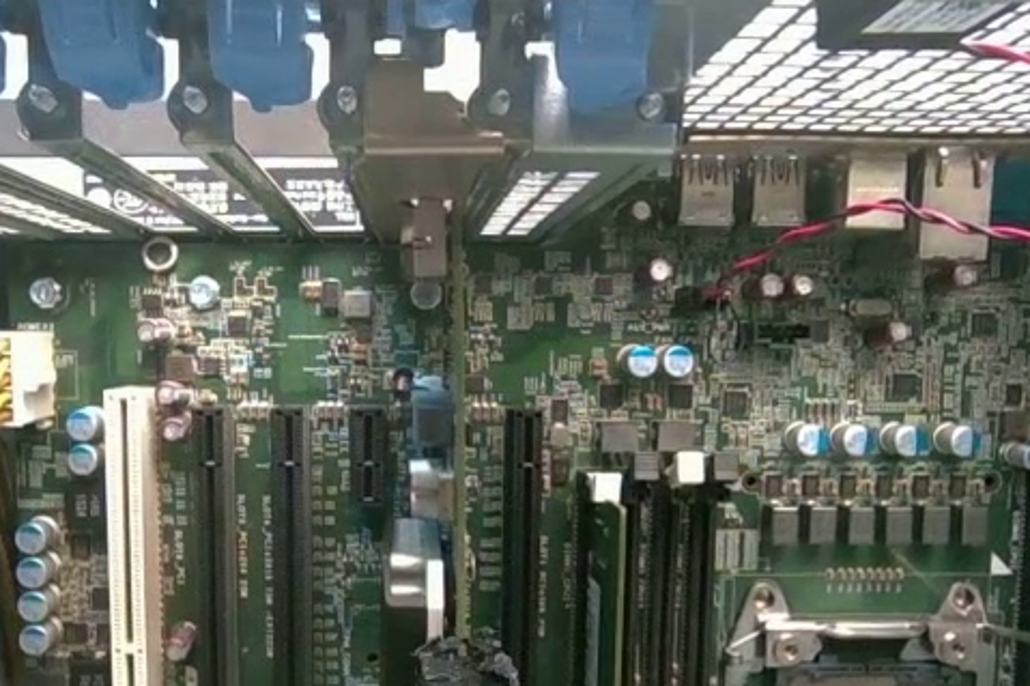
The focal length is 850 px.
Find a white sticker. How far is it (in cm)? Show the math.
Pixel: (908, 18)
Endpoints: (880, 17), (994, 17)
Span in pixels = 994 − 880 = 114 px
Actual span ≈ 1.2 cm
Distance from the camera = focal length × actual span ÷ span in pixels = 850 × 1.2 ÷ 114 = 8.9 cm
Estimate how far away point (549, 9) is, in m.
0.107
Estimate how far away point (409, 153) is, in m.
0.114
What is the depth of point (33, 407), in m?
0.211
